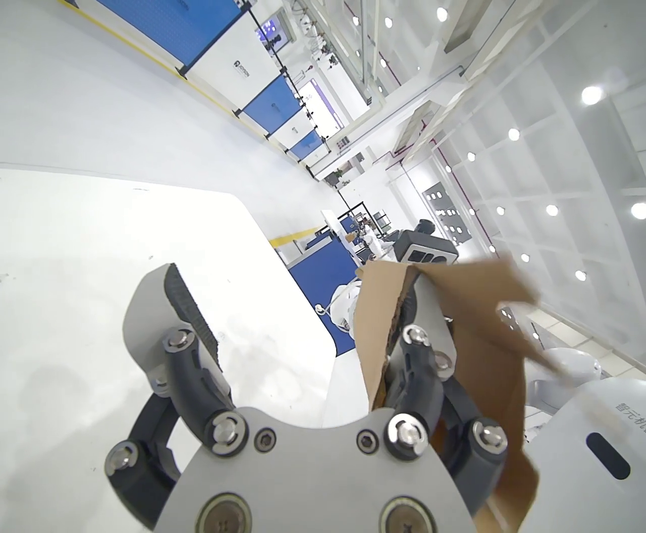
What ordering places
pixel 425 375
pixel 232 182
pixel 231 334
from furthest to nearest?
pixel 232 182, pixel 231 334, pixel 425 375

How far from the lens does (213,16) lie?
2395mm

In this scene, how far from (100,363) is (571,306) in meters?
7.815

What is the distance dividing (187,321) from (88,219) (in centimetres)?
34.6

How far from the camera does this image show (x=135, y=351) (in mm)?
77

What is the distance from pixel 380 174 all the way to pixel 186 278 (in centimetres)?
729.2

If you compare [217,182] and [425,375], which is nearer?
[425,375]

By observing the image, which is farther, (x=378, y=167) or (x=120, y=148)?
(x=378, y=167)

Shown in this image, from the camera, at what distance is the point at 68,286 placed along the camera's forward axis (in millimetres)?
250

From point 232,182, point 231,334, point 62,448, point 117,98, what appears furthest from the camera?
point 232,182

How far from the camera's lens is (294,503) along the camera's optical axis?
0.049 meters

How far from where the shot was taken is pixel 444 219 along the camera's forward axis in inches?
265.99

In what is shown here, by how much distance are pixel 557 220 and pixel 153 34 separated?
268.23 inches

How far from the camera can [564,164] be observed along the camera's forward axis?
3.623 metres

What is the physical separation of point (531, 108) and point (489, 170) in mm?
1811

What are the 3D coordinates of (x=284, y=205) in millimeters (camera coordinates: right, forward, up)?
(-451, 3696, 1025)

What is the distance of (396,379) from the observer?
0.280ft

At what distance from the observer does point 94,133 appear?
1263 mm

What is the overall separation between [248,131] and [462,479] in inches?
190.54

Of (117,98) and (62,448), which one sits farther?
(117,98)

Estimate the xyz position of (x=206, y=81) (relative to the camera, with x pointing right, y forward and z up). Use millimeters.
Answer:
(-1462, 3115, 2578)

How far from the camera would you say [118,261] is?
317mm

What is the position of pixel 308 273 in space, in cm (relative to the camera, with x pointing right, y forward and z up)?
(-3.2, 136.7, -0.4)
